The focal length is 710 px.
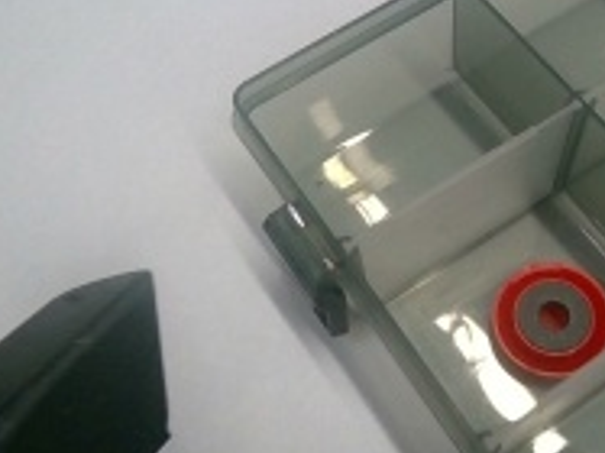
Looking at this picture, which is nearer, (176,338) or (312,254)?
(312,254)

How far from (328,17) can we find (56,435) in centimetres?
18.0

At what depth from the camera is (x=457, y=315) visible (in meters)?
0.174

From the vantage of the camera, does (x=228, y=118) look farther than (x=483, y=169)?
Yes

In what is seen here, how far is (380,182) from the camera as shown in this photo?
195 millimetres

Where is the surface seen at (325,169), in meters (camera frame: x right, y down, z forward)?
(0.007, -0.016, 0.199)

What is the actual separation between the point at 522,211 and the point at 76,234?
0.404ft

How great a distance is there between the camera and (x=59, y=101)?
0.229m

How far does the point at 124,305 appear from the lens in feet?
0.282

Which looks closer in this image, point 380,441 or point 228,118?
point 380,441

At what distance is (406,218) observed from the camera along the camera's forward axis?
5.81 inches

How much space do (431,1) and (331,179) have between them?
54 millimetres

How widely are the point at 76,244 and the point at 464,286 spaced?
0.354 ft

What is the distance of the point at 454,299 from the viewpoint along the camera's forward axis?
176 mm

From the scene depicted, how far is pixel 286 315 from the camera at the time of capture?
18.4 cm

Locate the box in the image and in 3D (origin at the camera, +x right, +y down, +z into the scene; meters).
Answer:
(367, 40), at (0.016, -0.045, 0.173)

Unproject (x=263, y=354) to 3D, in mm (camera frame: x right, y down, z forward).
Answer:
(-9, 33, 181)

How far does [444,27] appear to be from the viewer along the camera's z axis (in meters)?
0.186
